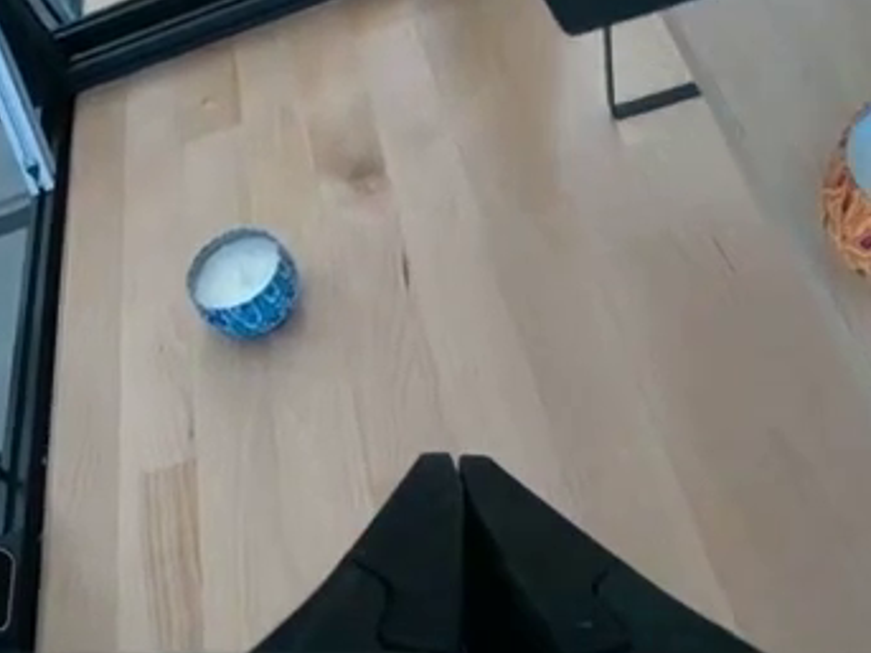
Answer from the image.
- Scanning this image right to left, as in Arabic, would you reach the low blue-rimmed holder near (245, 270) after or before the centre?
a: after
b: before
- a
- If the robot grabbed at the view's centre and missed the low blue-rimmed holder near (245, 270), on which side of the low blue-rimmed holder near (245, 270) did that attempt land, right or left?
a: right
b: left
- a
